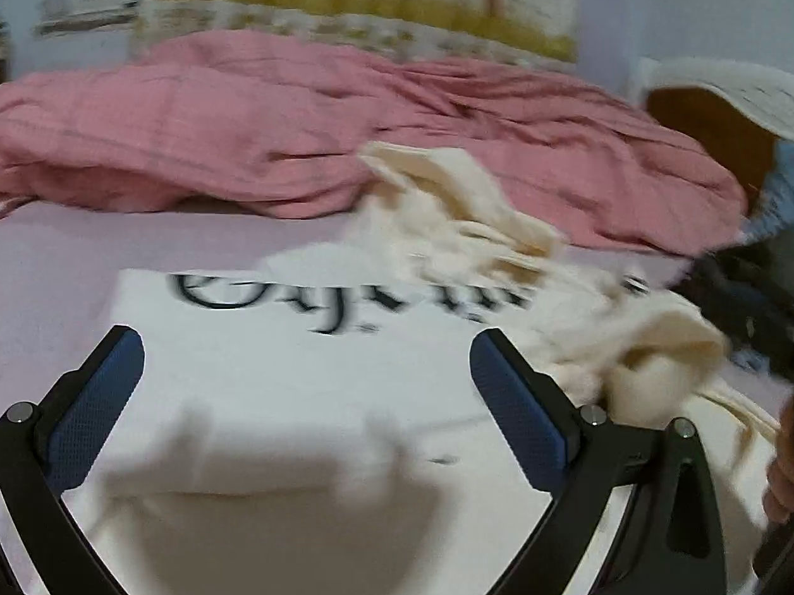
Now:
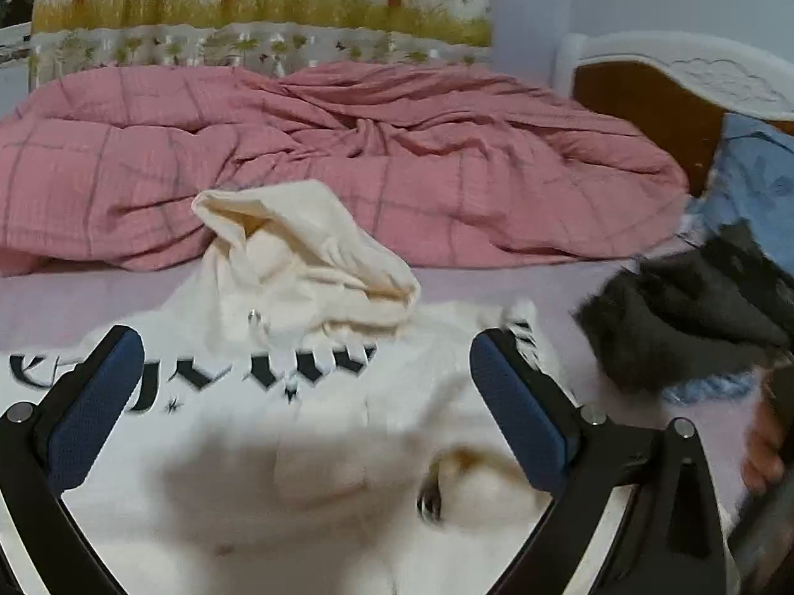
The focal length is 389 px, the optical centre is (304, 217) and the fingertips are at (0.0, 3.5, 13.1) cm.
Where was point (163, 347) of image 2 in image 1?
[346, 275]
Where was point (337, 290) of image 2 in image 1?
[486, 244]
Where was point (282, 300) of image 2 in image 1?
[441, 248]
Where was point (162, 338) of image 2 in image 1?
[346, 267]
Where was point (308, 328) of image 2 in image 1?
[473, 269]
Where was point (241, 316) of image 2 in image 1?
[407, 258]
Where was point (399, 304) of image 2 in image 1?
[541, 259]
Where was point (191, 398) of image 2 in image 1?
[386, 318]
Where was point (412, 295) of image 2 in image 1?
[553, 252]
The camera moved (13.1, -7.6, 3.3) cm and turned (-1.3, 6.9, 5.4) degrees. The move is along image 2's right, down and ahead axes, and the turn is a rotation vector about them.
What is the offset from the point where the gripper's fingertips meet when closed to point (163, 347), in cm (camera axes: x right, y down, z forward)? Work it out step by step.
In image 1: (346, 275)
Lens distortion: too large to triangulate
Depth ≈ 33.1 cm
Right of the camera ≈ -13.1 cm
Down from the camera ≈ 12.1 cm
From the fingertips = (right, down, depth) − fingertips = (-13.1, 12.1, 33.1) − (0.0, 3.5, 13.1) = (-13.1, 8.6, 20.0) cm
Would the fingertips close on that exact spot? no
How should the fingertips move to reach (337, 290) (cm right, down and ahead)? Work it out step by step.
In image 1: (486, 244)
Lens distortion: too large to triangulate
Depth ≈ 39.3 cm
Right of the camera ≈ 3.5 cm
Down from the camera ≈ 7.6 cm
From the fingertips = (right, down, depth) − fingertips = (3.5, 7.6, 39.3) − (0.0, 3.5, 13.1) = (3.5, 4.1, 26.2) cm
Would the fingertips close on that exact spot? no
